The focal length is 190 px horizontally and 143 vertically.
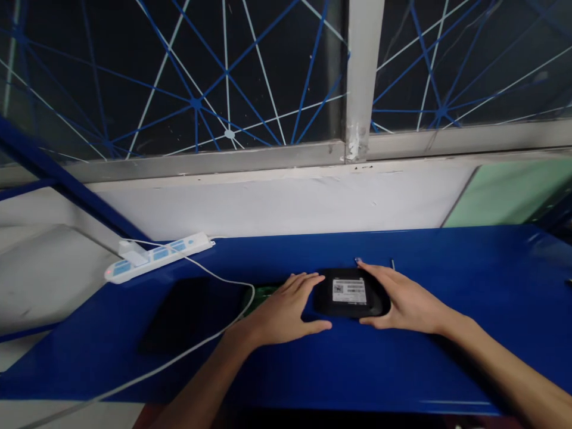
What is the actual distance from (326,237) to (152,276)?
1.575 ft

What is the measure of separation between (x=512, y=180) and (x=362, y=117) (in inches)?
15.30

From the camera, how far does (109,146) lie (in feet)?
1.677

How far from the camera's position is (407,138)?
41.5cm

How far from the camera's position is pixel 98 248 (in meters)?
0.731

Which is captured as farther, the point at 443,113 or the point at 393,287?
the point at 443,113

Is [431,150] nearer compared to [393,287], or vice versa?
[393,287]

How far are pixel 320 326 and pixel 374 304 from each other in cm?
10.0

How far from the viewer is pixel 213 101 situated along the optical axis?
0.395 metres

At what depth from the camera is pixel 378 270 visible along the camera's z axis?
31.0 cm

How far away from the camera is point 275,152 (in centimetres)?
45.1

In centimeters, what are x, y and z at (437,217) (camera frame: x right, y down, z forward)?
(41.8, 1.1, 47.0)

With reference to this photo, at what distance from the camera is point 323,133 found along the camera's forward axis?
16.62 inches

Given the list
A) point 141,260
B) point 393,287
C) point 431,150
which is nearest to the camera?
point 393,287

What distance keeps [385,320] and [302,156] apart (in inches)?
17.75

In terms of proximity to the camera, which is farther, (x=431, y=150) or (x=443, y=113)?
(x=431, y=150)

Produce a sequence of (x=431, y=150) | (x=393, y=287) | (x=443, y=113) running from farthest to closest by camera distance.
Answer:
(x=431, y=150) → (x=443, y=113) → (x=393, y=287)

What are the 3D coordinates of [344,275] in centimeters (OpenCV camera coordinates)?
(11.6, 15.8, 35.6)

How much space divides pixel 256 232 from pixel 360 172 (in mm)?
375

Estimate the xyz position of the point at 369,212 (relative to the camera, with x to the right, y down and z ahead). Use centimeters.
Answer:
(22.8, -0.7, 48.1)

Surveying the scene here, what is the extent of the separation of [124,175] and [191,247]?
0.318 meters

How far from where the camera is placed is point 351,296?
321 mm

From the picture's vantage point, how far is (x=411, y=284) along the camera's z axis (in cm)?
28.3
